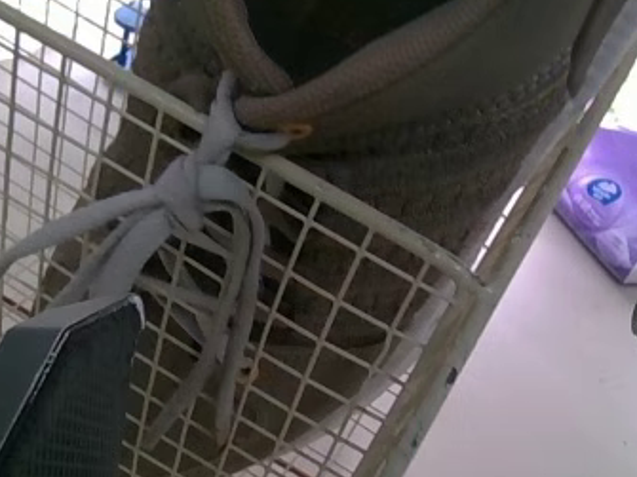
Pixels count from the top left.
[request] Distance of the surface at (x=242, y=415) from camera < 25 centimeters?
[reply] yes
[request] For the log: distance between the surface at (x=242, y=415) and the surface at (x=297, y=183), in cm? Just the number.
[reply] 7
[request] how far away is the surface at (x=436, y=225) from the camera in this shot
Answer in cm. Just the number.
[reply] 14
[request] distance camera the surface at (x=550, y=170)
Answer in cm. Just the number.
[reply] 15
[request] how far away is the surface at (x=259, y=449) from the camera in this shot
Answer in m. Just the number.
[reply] 0.18
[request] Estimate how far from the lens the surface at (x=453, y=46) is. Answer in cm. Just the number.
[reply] 11
